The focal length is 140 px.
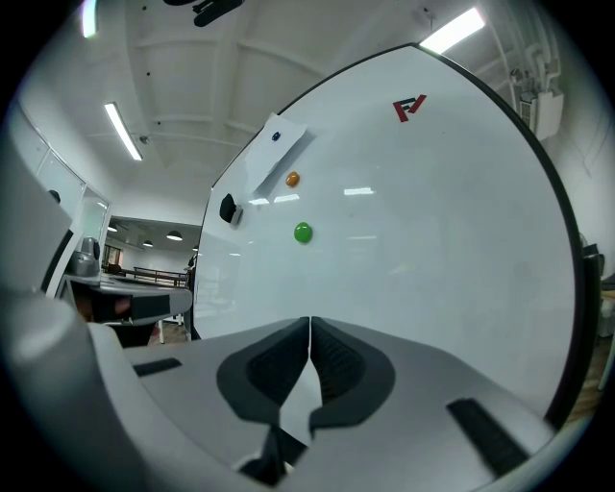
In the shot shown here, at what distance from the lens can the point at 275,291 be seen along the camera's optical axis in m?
0.24

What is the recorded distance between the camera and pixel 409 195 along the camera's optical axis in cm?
13.6

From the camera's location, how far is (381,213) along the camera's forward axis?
0.504ft

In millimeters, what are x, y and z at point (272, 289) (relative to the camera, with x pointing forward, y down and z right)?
(247, 78, -66)

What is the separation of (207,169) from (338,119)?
3.96 meters

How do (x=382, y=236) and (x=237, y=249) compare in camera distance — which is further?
(x=237, y=249)

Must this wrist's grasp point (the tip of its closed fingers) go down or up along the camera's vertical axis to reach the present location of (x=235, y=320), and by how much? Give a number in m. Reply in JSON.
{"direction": "down", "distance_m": 0.135}

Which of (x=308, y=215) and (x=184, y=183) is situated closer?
(x=308, y=215)

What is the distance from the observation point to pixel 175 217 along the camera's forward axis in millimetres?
2654

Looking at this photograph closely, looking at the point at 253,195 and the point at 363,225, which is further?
the point at 253,195

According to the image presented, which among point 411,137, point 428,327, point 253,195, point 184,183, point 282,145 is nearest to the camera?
point 428,327

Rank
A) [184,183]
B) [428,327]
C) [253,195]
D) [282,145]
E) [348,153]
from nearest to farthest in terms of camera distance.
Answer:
[428,327] → [348,153] → [282,145] → [253,195] → [184,183]

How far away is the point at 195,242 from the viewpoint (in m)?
3.75

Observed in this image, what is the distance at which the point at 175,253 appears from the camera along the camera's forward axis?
3.43 m

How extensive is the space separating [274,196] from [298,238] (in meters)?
0.14

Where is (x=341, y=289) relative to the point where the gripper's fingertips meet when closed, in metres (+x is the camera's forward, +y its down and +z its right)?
(0.061, -0.001, 0.045)

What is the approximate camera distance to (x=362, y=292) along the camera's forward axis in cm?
15.1

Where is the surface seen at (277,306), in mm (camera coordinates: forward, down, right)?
(232, 102, -55)

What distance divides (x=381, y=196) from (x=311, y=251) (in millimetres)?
117

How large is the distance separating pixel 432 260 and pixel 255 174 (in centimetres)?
43.9

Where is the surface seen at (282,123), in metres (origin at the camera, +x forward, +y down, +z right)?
(0.366, -0.377, -0.082)

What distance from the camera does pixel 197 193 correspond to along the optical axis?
2.87 meters

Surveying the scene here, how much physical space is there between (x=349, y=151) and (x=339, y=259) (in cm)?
16.7

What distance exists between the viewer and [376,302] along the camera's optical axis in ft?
0.46

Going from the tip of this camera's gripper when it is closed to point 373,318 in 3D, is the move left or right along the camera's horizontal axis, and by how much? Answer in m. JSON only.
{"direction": "right", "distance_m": 0.074}

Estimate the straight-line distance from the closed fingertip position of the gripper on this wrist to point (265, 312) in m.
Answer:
0.17

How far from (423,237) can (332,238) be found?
0.350 ft
